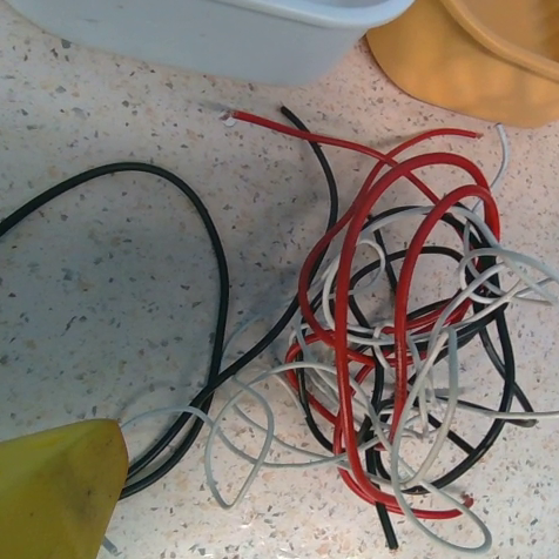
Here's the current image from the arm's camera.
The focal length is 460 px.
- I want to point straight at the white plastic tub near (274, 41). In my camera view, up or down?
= up
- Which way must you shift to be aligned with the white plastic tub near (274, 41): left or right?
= left
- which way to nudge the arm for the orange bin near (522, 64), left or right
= right
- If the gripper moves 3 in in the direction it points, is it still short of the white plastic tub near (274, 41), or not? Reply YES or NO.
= YES
